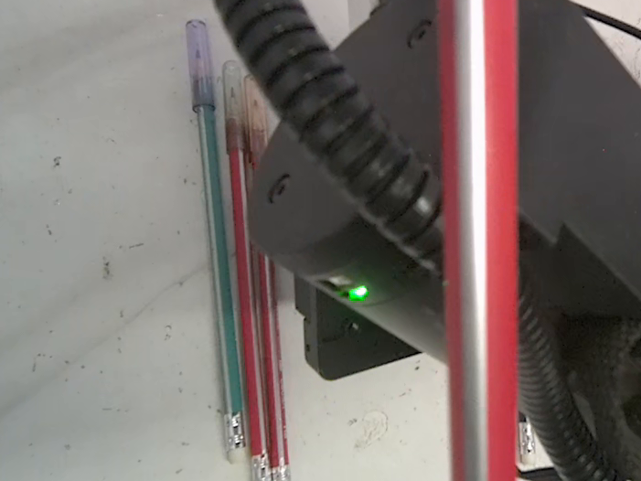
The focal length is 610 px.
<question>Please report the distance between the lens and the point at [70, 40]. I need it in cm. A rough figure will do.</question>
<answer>34 cm</answer>
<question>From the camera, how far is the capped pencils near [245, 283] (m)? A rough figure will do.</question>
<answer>0.31 m</answer>
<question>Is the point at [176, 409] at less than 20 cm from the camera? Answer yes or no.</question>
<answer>no</answer>
